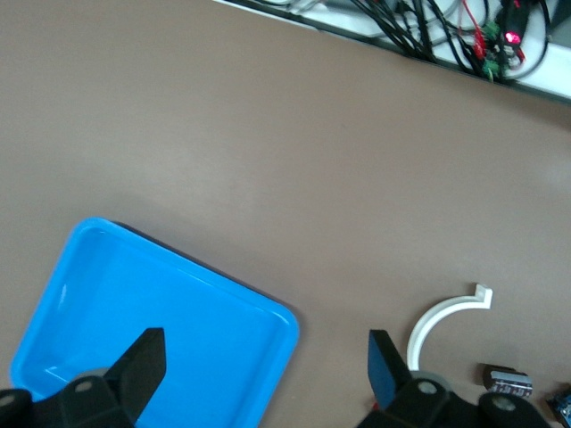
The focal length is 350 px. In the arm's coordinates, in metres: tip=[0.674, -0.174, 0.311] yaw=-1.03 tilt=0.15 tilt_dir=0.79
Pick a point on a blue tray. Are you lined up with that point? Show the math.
Blue tray: pixel (268, 312)
Where the gripper would land: (290, 276)
Offset right in the image ≈ -0.030 m
Offset up in the image ≈ -0.050 m
Image right, in the arm's axes = (cos(yaw), sin(yaw)) = (cos(-1.03), sin(-1.03)) = (0.515, -0.857)
Image up, in the arm's axes = (-sin(yaw), cos(yaw)) = (0.857, 0.515)
Move = offset right × image right + offset up × image up = -0.030 × (0.515, -0.857) + (-0.050) × (0.857, 0.515) = (-0.058, 0.000) m
Target = tip + move = (0.674, -0.174) + (-0.058, 0.000) = (0.616, -0.174) m
Length of the move = √((-0.058)² + 0.000²) = 0.058 m
Lined up (within 0.02 m)? 0.058 ≥ 0.02, so no
